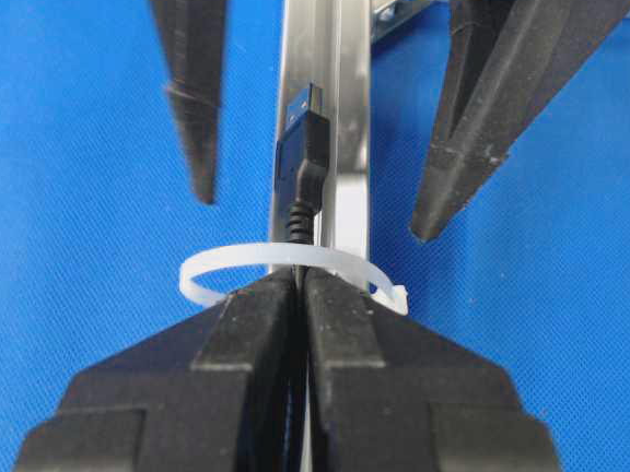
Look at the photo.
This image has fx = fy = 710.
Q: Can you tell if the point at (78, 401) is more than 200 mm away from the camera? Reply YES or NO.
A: NO
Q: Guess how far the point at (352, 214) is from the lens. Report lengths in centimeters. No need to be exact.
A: About 21 cm
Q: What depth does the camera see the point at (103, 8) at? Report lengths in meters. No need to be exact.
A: About 0.28 m
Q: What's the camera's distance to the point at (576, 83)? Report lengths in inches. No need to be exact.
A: About 11 in
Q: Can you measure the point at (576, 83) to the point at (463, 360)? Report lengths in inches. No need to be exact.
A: About 9 in
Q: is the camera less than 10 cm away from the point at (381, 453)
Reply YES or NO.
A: YES
